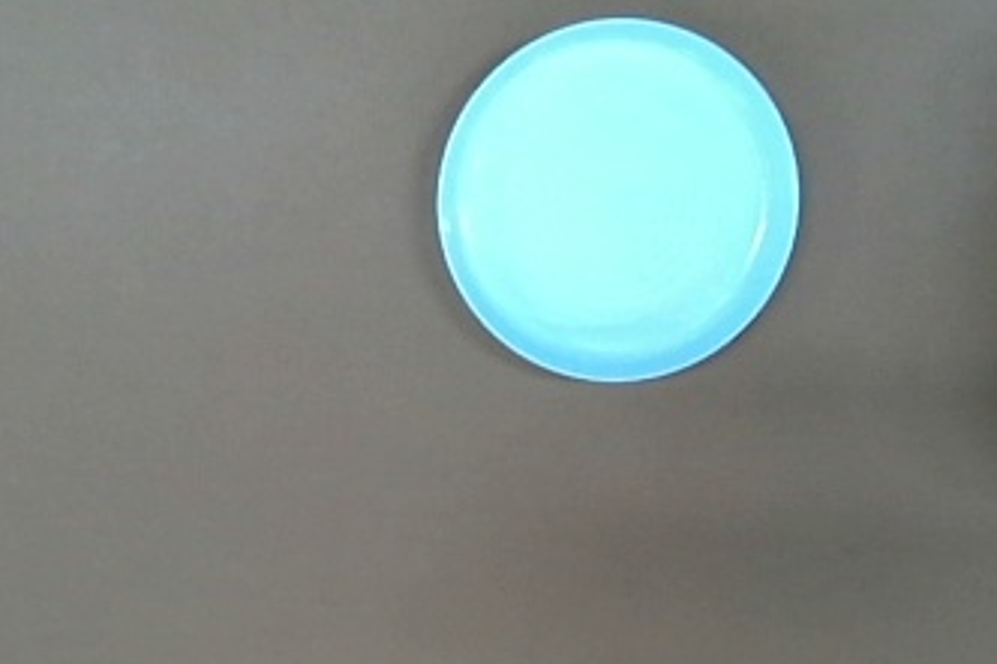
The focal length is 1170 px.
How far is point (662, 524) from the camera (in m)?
0.644
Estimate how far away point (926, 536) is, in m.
0.639
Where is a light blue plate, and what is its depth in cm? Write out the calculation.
Position in the image: (617, 172)
Edges: (618, 19), (618, 380)
Apparent size = 380 - 19 = 361 px
Physical size: about 18.6 cm
Distance from the camera = focal length * physical size / apparent size = 1170 * 18.6 / 361 = 60.3 cm
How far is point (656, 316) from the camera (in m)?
0.621
